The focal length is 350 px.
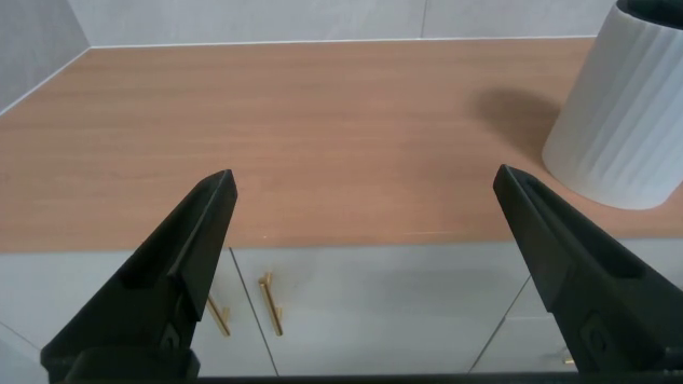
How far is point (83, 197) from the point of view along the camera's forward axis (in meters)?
0.40

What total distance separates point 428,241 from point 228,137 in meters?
0.31

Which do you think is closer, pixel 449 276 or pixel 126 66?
pixel 449 276

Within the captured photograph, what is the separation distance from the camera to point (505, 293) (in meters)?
0.47

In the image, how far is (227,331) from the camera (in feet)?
1.66

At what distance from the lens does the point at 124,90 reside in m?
0.60

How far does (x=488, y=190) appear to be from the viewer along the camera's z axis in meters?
0.41

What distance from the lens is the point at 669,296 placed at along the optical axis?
2.85 inches

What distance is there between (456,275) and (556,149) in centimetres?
19.2

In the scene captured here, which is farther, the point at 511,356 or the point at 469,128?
the point at 511,356

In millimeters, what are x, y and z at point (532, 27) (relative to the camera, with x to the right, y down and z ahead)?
(425, -366, 768)

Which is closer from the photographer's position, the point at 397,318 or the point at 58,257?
the point at 58,257

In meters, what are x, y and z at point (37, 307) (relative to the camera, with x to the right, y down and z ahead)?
(-0.392, 0.150, 0.440)

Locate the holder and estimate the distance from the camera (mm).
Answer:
(628, 105), 324 mm

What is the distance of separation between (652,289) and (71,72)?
863mm

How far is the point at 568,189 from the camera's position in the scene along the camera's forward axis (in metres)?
0.41

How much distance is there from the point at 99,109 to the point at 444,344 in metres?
0.69

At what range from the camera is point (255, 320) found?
495 mm
